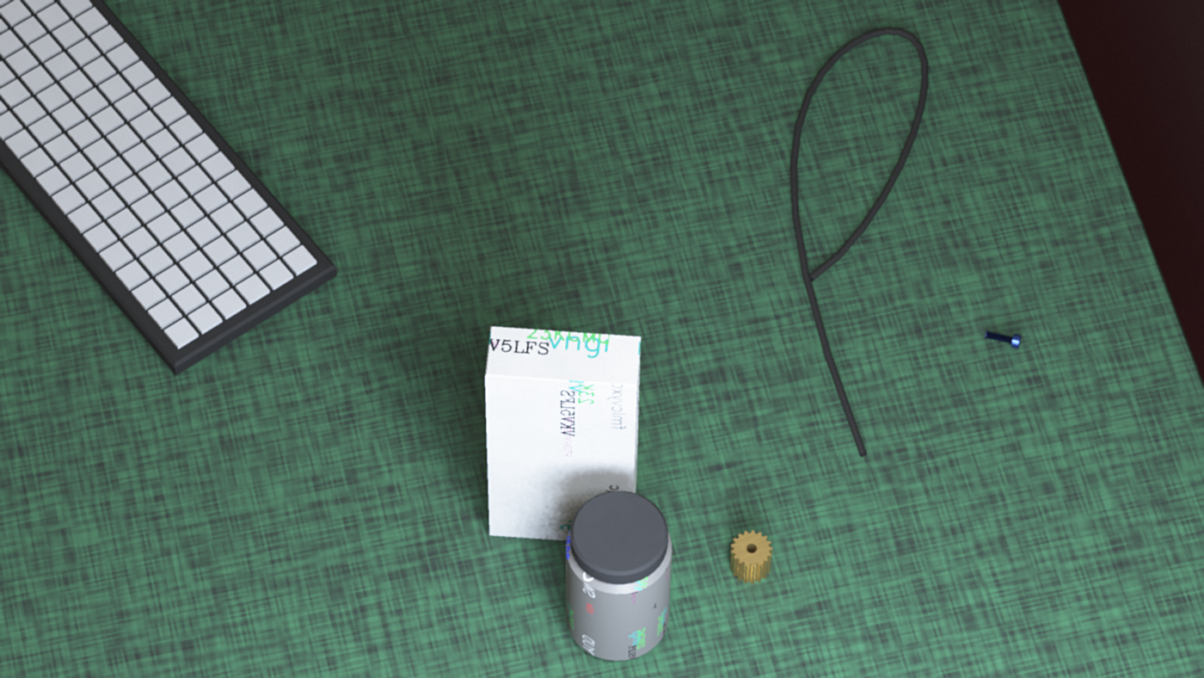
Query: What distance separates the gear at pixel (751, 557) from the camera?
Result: 2.72 metres.
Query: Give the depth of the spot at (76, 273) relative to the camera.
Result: 2.86 metres.
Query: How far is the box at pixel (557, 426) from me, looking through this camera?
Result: 2.63 metres.
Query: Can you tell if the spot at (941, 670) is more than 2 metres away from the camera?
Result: Yes.
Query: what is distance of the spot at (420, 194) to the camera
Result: 2.90 metres.
